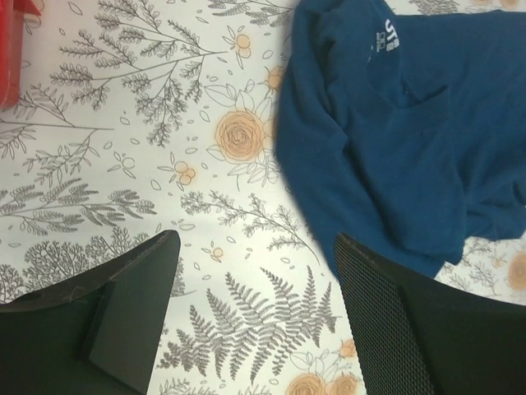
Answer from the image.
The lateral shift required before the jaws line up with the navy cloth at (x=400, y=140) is 124mm to the right.
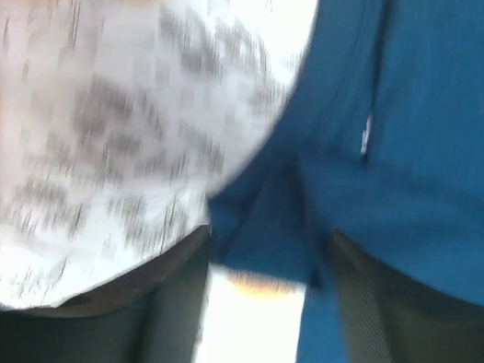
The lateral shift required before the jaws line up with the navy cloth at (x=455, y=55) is 83mm to the right.
